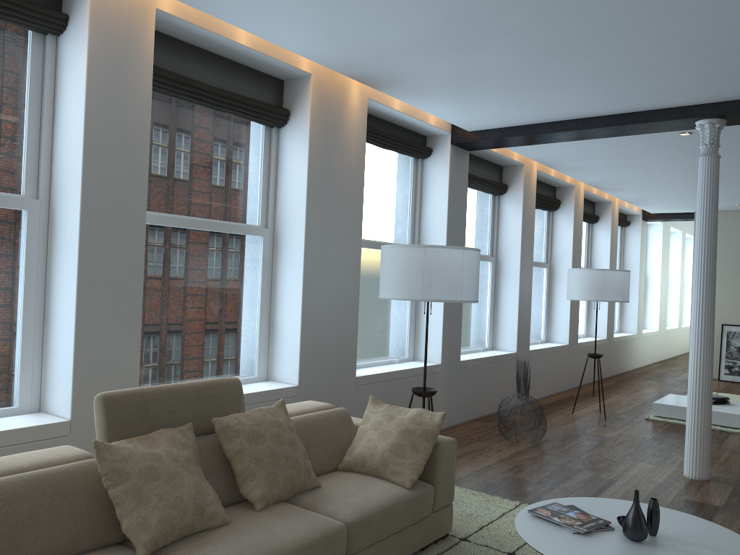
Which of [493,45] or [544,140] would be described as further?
[544,140]

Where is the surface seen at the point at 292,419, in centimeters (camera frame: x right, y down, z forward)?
(-43, 79, 358)

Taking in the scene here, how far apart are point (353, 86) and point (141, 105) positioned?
6.58 feet

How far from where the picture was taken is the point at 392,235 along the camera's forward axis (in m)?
6.33

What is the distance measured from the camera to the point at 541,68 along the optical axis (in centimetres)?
443

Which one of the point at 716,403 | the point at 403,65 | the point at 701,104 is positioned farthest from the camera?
the point at 716,403

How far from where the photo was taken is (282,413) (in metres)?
3.37

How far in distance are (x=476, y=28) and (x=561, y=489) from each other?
3273mm

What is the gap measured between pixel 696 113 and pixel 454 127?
2.21 m

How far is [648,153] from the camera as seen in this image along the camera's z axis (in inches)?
275

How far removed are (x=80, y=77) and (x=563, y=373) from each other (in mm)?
7659

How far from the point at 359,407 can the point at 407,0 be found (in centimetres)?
324

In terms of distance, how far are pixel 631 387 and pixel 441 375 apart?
193 inches

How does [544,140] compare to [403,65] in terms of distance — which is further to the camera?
[544,140]

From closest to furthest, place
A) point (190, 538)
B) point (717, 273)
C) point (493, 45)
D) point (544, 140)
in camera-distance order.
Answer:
point (190, 538) → point (493, 45) → point (544, 140) → point (717, 273)

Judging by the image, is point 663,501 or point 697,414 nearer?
point 663,501

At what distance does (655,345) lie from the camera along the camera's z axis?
44.7ft

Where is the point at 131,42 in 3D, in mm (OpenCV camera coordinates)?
(-1336, -1316, 3586)

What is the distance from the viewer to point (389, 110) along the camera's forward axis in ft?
18.7

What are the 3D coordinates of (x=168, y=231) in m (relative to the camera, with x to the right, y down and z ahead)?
(-1.32, -0.30, 4.22)

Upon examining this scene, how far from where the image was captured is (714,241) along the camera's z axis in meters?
5.15

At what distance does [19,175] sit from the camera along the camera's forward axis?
3487 millimetres

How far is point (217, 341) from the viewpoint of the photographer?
15.0 ft
